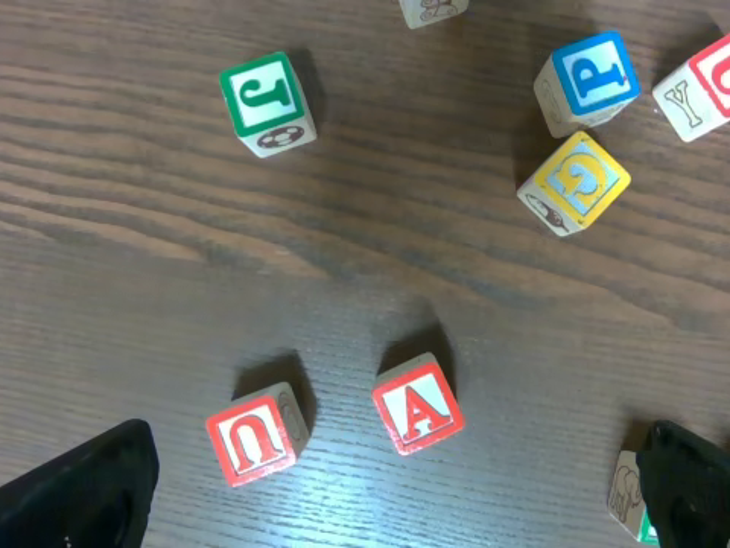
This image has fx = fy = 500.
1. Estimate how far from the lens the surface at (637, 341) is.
8.7 inches
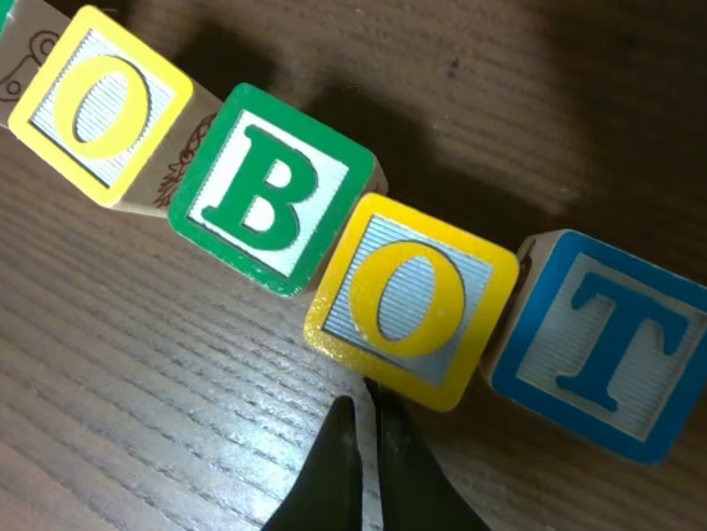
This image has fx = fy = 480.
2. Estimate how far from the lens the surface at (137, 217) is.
4.8 inches
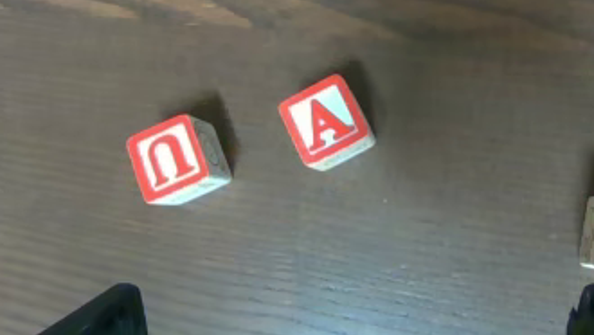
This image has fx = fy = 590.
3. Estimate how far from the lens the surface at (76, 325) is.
3.3 inches
